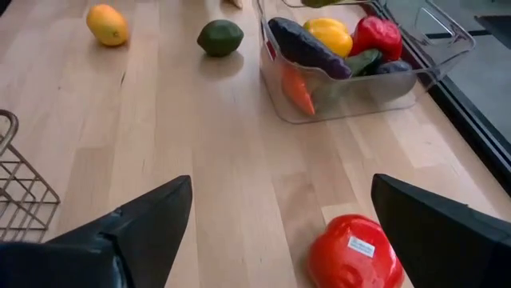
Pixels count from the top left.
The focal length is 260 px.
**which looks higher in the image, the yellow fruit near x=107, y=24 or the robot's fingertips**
The yellow fruit near x=107, y=24

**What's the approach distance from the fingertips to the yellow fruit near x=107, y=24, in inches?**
13.9 inches

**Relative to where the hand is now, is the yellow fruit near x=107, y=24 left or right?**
Left

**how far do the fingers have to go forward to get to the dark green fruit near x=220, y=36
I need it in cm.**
34.4 centimeters

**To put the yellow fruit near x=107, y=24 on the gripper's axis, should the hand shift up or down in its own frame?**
Up

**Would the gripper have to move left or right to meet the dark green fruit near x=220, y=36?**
Left

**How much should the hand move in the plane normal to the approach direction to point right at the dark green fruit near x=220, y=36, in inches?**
2.5 inches left / 2.9 inches up

